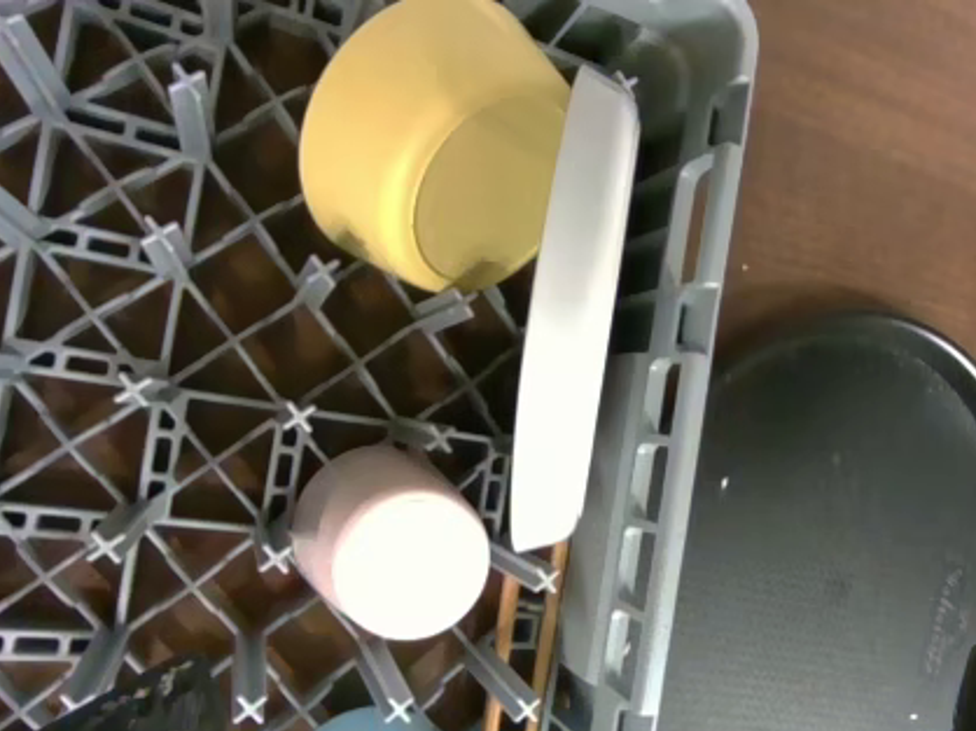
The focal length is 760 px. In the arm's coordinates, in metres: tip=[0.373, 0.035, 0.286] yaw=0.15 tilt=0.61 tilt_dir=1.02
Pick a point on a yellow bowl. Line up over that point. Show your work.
Yellow bowl: pixel (435, 115)
Where the gripper would land: (370, 514)
Gap right in the picture ≈ 0.018 m
Gap up in the picture ≈ 0.139 m
Picture right, in the arm's axes = (cos(yaw), sin(yaw)) = (cos(0.15), sin(0.15)) = (0.989, 0.149)
Picture up, in the arm's axes = (-sin(yaw), cos(yaw)) = (-0.149, 0.989)
Move = gap right * picture right + gap up * picture up = 0.018 * (0.989, 0.149) + 0.139 * (-0.149, 0.989) = (-0.003, 0.140) m
Goal = tip + move = (0.373, 0.035) + (-0.003, 0.140) = (0.370, 0.175) m
Distance to move = sqrt((-0.003)^2 + 0.140^2) = 0.140 m
Lined up to begin with (within 0.02 m)? 0.140 >= 0.02, so no
